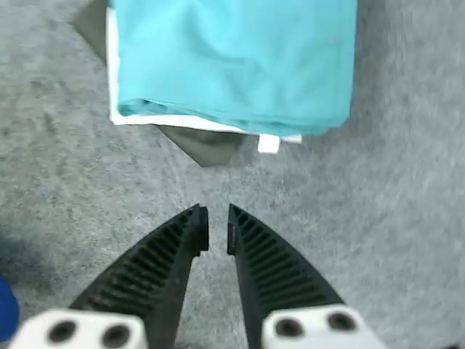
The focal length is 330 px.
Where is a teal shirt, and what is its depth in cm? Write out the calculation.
Location: (232, 57)
Edges: (120, 67), (353, 67)
Size in the image = 353 - 120 = 233 px
Physical size: about 15.2 cm
Distance = focal length * physical size / size in the image = 330 * 15.2 / 233 = 21.5 cm
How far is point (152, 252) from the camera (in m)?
0.10
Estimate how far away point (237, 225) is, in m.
0.13
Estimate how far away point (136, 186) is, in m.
0.28
